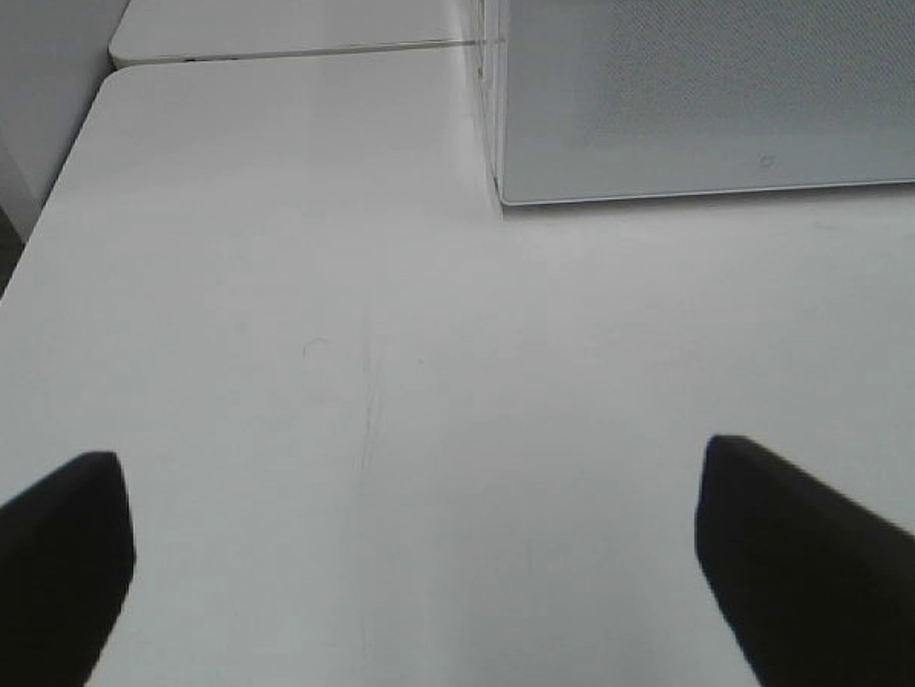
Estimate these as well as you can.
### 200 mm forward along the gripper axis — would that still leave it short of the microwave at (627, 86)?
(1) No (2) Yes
(2)

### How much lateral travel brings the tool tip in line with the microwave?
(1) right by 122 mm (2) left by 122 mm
(1)

